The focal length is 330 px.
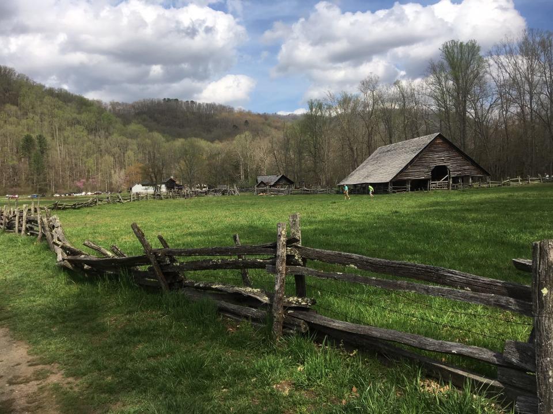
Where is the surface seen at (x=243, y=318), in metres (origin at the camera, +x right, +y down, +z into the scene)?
(-0.52, 1.74, 5.11)

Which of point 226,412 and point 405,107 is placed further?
point 405,107

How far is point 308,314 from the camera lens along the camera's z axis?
4355 millimetres

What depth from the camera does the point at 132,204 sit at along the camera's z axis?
4253cm

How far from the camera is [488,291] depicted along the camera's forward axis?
3.00m

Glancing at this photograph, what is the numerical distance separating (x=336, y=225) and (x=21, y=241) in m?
13.1

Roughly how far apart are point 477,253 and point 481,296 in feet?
21.9

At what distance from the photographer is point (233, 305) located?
525 centimetres

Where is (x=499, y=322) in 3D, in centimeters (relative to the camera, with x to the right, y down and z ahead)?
(327, 170, 481)

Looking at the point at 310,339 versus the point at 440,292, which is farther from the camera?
the point at 310,339

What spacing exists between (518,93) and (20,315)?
64379mm

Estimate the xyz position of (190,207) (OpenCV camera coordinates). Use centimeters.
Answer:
(-855, 9, 3256)

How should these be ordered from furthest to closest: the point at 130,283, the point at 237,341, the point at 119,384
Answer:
1. the point at 130,283
2. the point at 237,341
3. the point at 119,384

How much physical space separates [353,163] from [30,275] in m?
70.0

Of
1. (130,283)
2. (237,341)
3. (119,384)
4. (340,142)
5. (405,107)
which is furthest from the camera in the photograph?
(340,142)

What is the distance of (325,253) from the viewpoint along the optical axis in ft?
14.2

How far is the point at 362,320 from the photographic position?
4.69m

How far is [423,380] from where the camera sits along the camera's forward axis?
11.1 feet

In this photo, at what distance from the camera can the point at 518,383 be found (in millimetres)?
2736

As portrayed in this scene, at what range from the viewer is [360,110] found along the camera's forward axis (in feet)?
229

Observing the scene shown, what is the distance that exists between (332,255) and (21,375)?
4.21 m

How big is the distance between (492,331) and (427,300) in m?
1.28
